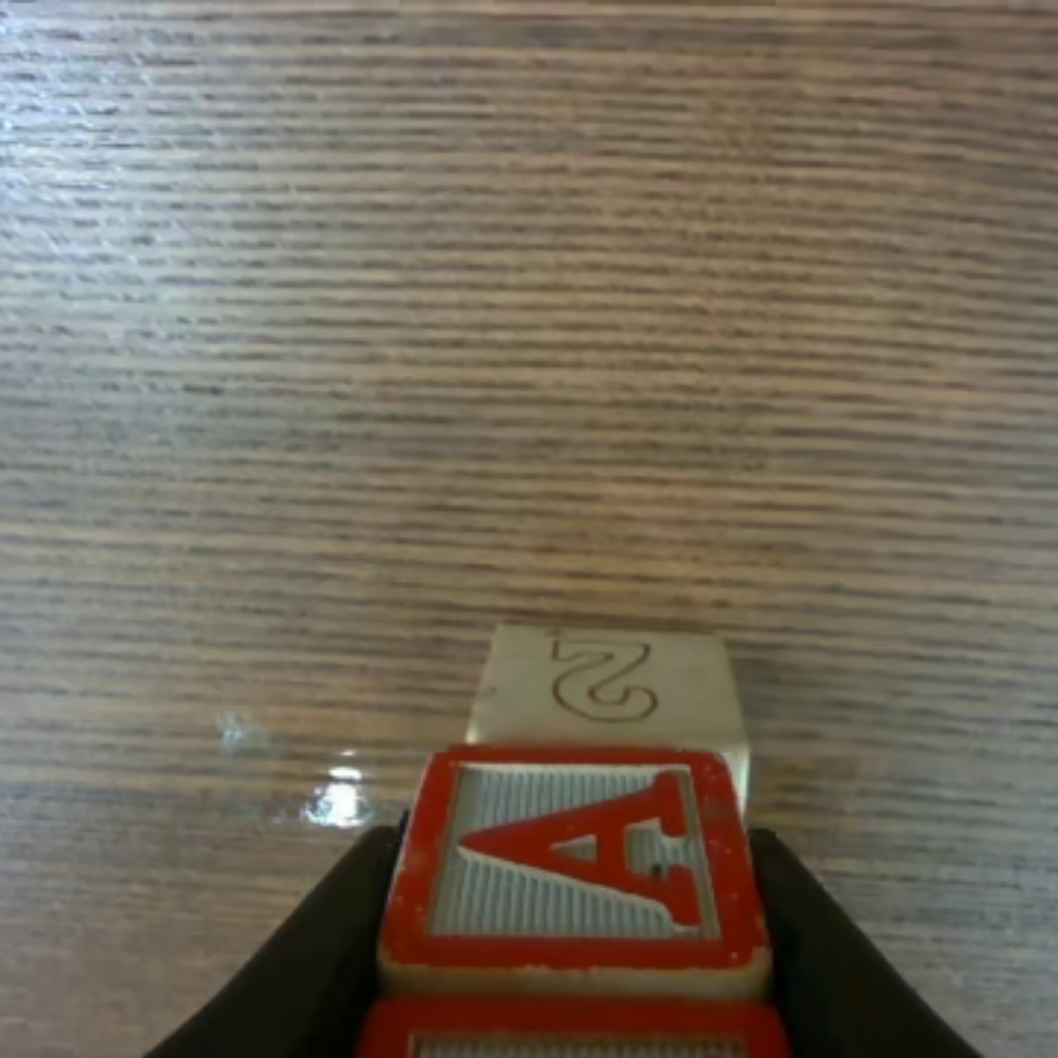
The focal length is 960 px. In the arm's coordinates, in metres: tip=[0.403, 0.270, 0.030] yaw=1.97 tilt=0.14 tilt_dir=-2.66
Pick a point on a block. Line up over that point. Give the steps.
Block: at (571, 883)
Spot straight below the gripper: (582, 697)
Gap right in the picture ≈ 0.000 m
Gap up in the picture ≈ 0.011 m (as if seen from straight overhead; perspective puts the point's pixel below the landing spot)
Picture right, in the arm's axes = (cos(yaw), sin(yaw)) = (cos(1.97), sin(1.97)) = (-0.389, 0.921)
Picture up, in the arm's axes = (-sin(yaw), cos(yaw)) = (-0.921, -0.389)
Move = gap right × picture right + gap up × picture up = 0.000 × (-0.389, 0.921) + 0.011 × (-0.921, -0.389) = (-0.010, -0.004) m
New position = tip + move = (0.403, 0.270) + (-0.010, -0.004) = (0.393, 0.266) m
Distance to move = √((-0.010)² + (-0.004)²) = 0.011 m
Already lined up (within 0.02 m)? 0.011 < 0.02, so yes
